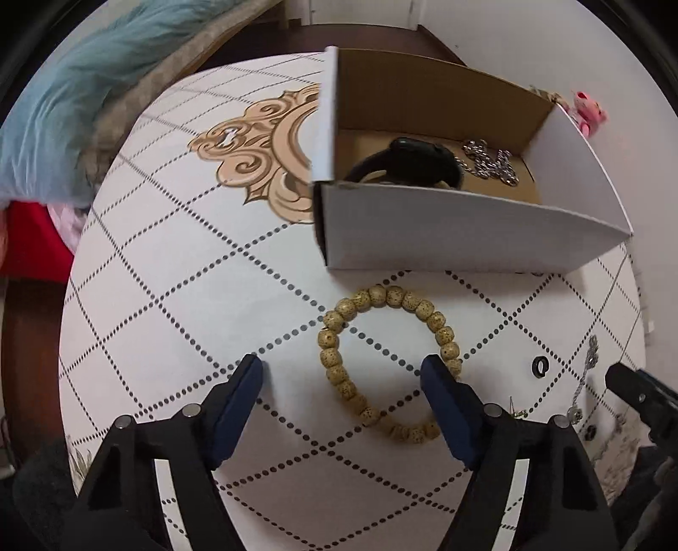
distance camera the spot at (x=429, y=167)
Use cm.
13.4 cm
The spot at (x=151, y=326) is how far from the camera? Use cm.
12.4 cm
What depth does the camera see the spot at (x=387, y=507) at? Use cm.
9.8 cm
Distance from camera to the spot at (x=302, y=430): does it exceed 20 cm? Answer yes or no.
No
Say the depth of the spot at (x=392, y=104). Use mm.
146 mm
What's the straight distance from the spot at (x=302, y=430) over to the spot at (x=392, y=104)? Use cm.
20.7 cm
